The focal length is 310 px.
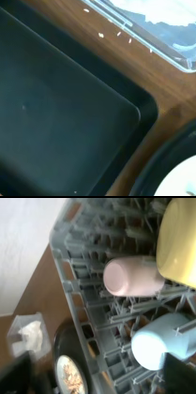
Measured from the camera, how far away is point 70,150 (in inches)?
14.41

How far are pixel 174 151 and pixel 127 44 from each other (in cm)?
15.1

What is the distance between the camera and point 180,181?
0.365 metres

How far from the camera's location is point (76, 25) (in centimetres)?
40.7

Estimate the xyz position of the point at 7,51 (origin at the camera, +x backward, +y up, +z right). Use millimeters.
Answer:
(-384, 58, -116)

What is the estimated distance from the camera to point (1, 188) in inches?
13.58

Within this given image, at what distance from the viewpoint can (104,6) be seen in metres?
0.412

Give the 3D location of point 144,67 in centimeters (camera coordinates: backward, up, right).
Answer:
(-40.6, 3.9, 6.0)

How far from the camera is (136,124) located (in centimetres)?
38.4

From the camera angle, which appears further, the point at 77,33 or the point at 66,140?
the point at 77,33

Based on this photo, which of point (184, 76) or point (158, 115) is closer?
point (158, 115)

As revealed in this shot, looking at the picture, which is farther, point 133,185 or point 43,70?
point 43,70

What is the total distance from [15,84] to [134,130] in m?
0.159

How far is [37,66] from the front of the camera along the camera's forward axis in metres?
0.385

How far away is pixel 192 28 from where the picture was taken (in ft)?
1.266

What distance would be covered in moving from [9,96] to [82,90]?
9.1 cm

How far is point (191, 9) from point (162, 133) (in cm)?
15.3

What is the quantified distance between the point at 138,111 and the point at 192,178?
104 mm

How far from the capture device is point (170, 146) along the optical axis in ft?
1.209

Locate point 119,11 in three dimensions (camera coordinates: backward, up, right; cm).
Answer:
(-40.9, 11.4, 2.8)
